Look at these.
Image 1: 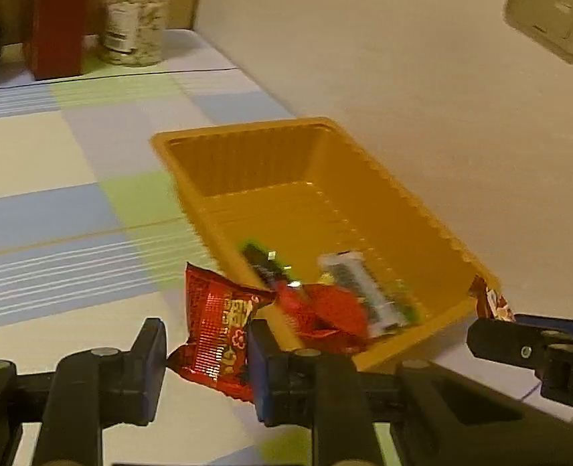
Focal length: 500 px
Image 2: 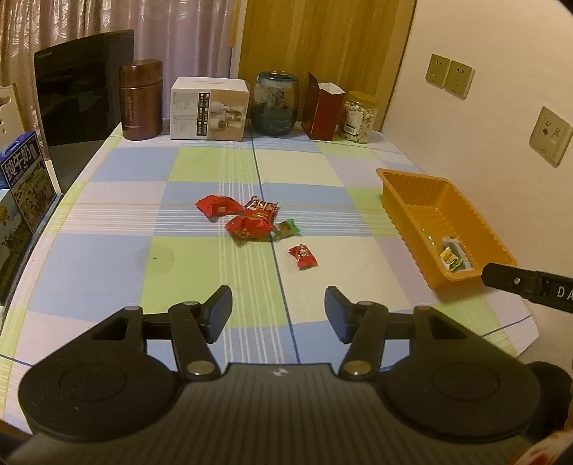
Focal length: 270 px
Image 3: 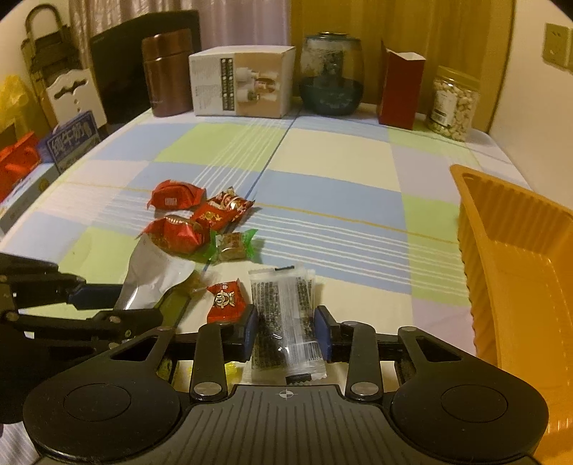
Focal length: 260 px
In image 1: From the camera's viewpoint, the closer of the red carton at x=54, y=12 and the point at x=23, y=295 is the point at x=23, y=295.
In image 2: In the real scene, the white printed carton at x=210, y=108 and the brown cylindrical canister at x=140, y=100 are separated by 17.5 centimetres, point to point.
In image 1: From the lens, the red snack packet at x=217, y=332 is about 15.7 centimetres away.
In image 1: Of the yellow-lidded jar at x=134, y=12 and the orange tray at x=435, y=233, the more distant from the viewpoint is the yellow-lidded jar.
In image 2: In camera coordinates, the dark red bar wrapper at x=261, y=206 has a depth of 44.1 centimetres.
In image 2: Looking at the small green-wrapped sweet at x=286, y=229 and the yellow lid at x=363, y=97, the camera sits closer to the small green-wrapped sweet.
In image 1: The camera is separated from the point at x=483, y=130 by 46.2 centimetres.
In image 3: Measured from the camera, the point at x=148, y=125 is 47.6 centimetres away.
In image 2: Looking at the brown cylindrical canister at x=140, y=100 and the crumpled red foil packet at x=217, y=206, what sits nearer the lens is the crumpled red foil packet.
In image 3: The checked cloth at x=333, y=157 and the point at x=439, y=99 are 28.4 centimetres apart.
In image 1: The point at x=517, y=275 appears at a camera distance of 46.8 centimetres.
